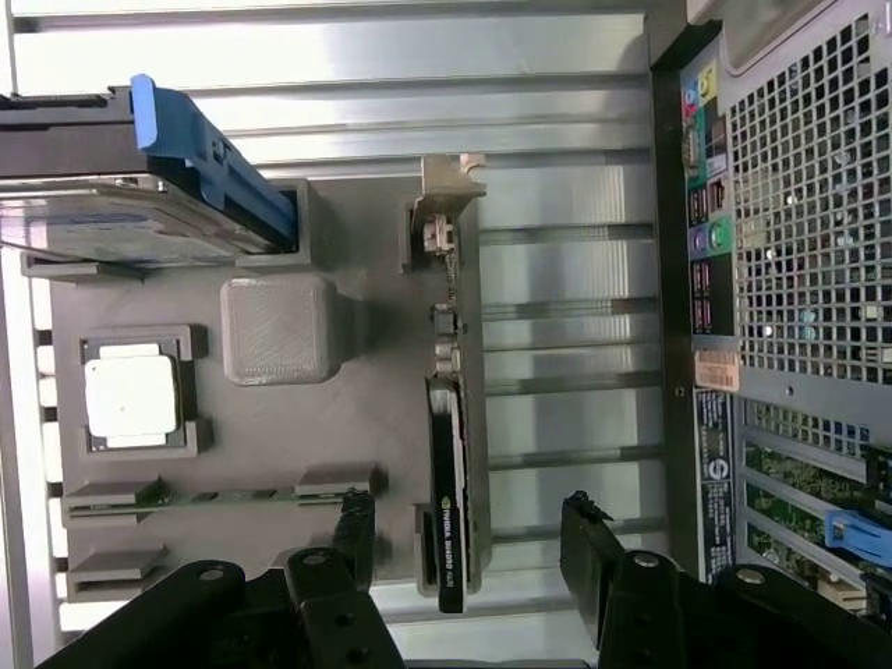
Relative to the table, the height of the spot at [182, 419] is 2 centimeters.
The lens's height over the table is 29 centimeters.
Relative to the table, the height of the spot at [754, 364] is 7 centimeters.
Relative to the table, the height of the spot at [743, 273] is 6 centimeters.
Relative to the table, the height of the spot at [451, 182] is 13 centimeters.
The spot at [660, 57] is 3 centimeters above the table.
